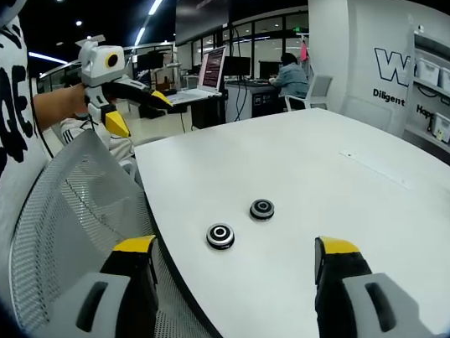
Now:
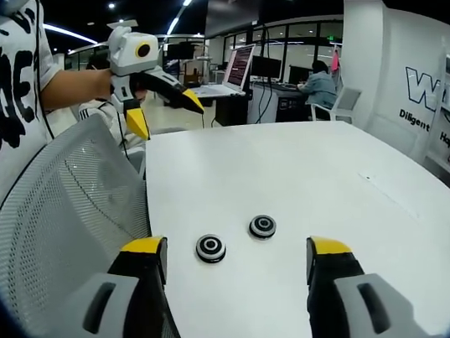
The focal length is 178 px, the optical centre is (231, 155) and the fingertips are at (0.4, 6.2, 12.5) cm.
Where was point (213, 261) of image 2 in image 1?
[224, 247]
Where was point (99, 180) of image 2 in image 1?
[103, 193]
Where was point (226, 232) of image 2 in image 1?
[231, 219]
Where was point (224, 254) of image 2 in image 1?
[233, 239]
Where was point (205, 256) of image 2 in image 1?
[216, 243]
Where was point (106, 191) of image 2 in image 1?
[111, 205]
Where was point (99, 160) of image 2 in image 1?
[99, 174]
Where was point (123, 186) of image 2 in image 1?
[125, 197]
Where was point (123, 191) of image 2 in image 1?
[126, 202]
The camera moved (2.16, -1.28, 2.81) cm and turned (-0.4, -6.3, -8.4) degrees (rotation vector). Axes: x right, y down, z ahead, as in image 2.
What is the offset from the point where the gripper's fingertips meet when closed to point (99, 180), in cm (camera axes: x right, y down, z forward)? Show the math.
Match in image 1: (103, 193)
Lens distortion: too large to triangulate
Depth by eye ≈ 22.8 cm
Right of the camera ≈ -21.4 cm
Down from the camera ≈ 4.1 cm
Offset = (right, down, depth) - fingertips = (-21.4, 4.1, 22.8) - (0.4, 6.2, 12.5) = (-21.8, -2.1, 10.3) cm
Would closing now pinch that exact spot? no
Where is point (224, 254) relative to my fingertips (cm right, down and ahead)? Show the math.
Match in image 1: (233, 239)
Lens distortion: too large to triangulate
Depth by eye ≈ 22.8 cm
Right of the camera ≈ -1.1 cm
Down from the camera ≈ 14.2 cm
Offset = (right, down, depth) - fingertips = (-1.1, 14.2, 22.8) - (0.4, 6.2, 12.5) = (-1.5, 8.0, 10.3) cm
Would closing now pinch that exact spot? no
